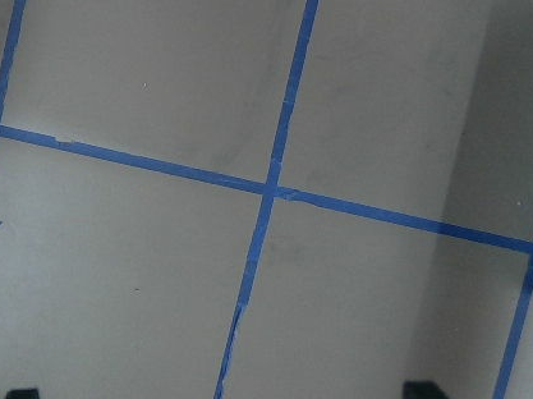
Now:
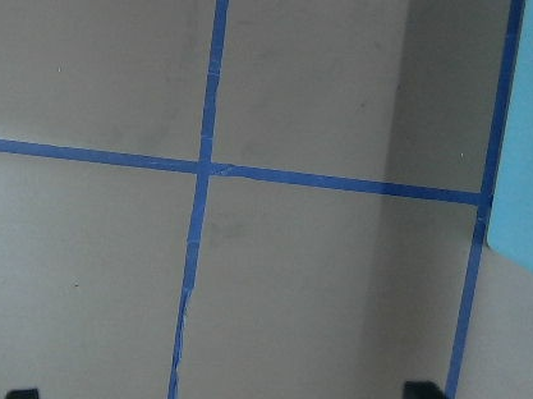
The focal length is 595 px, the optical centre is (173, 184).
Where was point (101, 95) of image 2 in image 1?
[181, 112]
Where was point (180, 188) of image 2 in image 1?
[246, 207]
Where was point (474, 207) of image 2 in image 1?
[526, 256]
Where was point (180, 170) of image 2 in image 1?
[248, 190]
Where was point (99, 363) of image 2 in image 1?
[149, 367]
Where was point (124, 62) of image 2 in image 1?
[206, 83]
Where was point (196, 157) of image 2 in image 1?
[263, 180]
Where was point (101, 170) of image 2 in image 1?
[173, 182]
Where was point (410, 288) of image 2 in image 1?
[458, 327]
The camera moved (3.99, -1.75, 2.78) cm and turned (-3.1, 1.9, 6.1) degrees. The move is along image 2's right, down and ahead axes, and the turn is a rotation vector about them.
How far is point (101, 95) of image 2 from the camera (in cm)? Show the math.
Same point in image 1: (181, 112)
Lens distortion: small
With the camera's turn undone = (181, 112) rotated by (3.1, -1.9, -6.1) degrees = (152, 80)
Disparity in x = 152 − 101 = 51 px
Pixels from centre = 152 − 173 = -21 px
Depth = (focal length × move right − pixels from centre × move ahead) ÷ disparity = (595 × 3.99 − (-21) × 2.78) ÷ 51 = (2374.05 − (-58.38)) ÷ 51 = 2432.43 ÷ 51 = 47.7 cm
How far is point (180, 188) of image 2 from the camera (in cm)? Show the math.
Same point in image 1: (246, 207)
Lens distortion: small
With the camera's turn undone = (246, 207) rotated by (3.1, -1.9, -6.1) degrees = (226, 168)
Disparity in x = 226 − 180 = 46 px
Pixels from centre = 226 − 173 = 53 px
Depth = (focal length × move right − pixels from centre × move ahead) ÷ disparity = (595 × 3.99 − 53 × 2.78) ÷ 46 = (2374.05 − 147.34) ÷ 46 = 2226.71 ÷ 46 = 48.4 cm
